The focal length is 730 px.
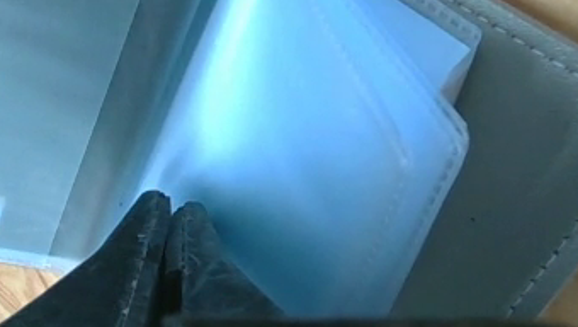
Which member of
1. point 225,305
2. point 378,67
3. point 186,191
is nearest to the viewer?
point 225,305

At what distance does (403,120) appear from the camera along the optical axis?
11.2 centimetres

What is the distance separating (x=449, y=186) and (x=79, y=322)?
0.193 ft

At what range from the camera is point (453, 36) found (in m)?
0.113

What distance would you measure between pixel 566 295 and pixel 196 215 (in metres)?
0.061

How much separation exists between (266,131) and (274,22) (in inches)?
0.75

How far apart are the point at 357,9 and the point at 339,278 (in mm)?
44

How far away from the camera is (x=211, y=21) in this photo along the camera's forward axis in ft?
0.433

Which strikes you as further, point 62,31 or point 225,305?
point 62,31

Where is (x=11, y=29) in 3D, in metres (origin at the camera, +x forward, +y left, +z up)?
(0.127, 0.051, 0.024)

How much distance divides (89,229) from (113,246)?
4.9 centimetres

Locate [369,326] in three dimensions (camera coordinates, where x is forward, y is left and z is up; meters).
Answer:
(0.036, -0.004, -0.008)

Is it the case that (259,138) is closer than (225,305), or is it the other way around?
(225,305)

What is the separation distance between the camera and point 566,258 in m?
0.115

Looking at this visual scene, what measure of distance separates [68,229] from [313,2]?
0.248 feet

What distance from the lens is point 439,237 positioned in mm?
125

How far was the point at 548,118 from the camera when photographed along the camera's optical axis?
0.363ft

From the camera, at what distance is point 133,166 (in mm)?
149

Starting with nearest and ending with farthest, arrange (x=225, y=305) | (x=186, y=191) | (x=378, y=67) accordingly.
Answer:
(x=225, y=305), (x=378, y=67), (x=186, y=191)

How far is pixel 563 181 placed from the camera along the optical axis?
11.2 cm

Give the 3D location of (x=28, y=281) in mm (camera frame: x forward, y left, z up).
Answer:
(199, 73, -33)

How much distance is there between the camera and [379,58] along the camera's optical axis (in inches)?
4.45
